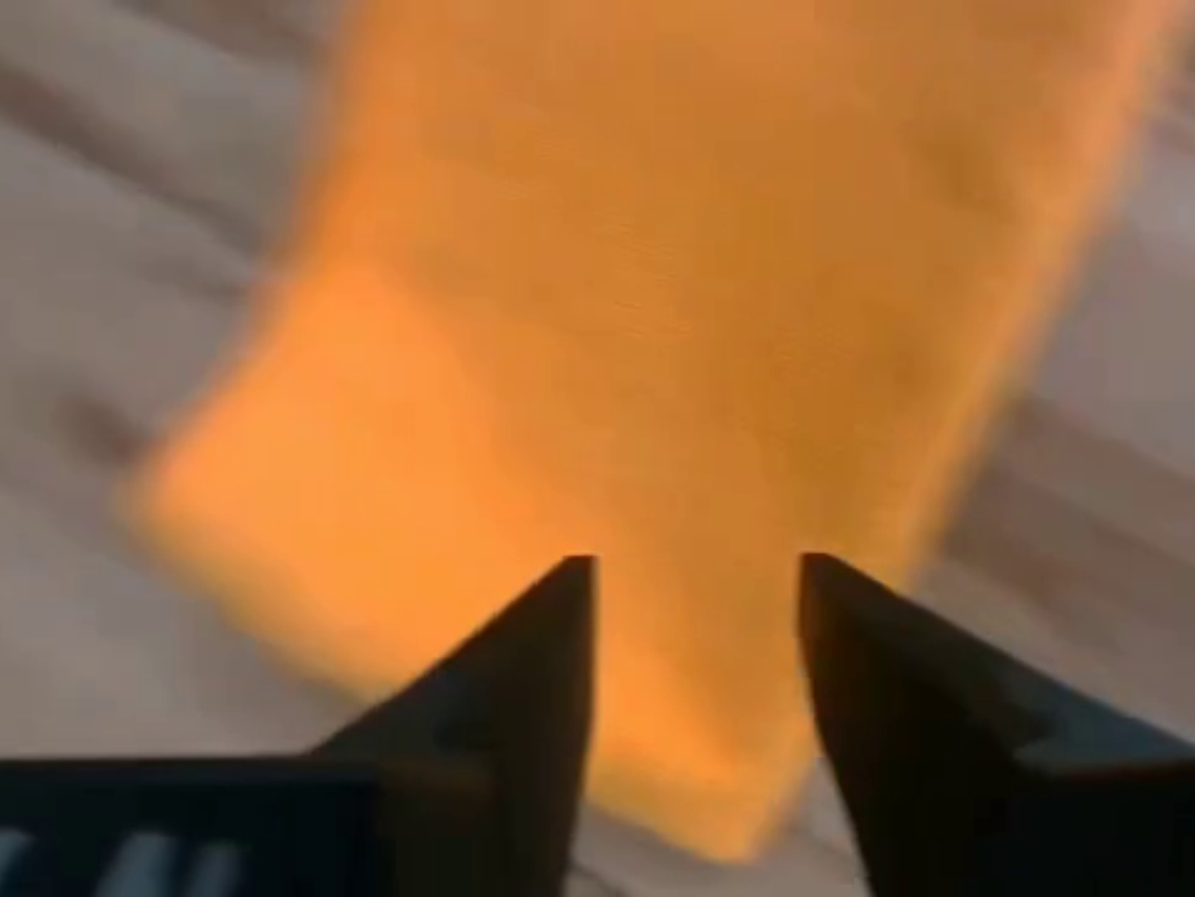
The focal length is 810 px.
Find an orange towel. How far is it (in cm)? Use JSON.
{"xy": [660, 290], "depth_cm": 17.7}
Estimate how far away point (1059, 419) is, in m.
0.155
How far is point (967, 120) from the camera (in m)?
0.157
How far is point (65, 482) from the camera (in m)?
0.234
